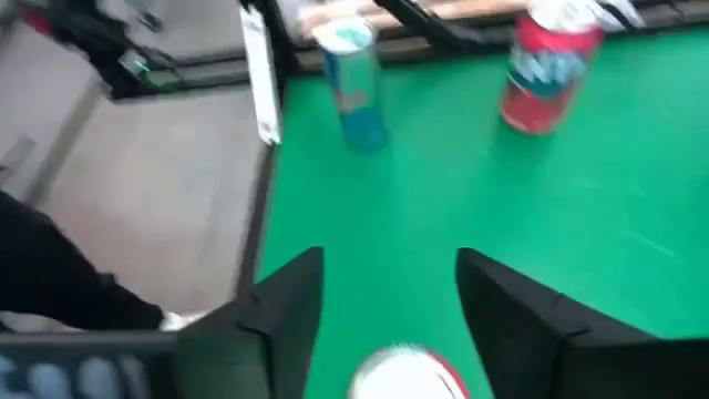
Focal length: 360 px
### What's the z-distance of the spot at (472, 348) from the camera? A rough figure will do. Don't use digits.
Twenty-nine centimetres

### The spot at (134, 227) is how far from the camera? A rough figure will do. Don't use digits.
One hundred forty-three centimetres

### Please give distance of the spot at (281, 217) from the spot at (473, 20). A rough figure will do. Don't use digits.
Thirty-six centimetres

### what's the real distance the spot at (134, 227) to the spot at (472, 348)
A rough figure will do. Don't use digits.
One hundred fifty-one centimetres

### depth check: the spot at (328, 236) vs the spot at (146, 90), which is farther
The spot at (146, 90)

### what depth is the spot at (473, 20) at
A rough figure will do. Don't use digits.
Forty-seven centimetres

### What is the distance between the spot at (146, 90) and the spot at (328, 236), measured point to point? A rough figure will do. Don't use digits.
Thirty-nine centimetres

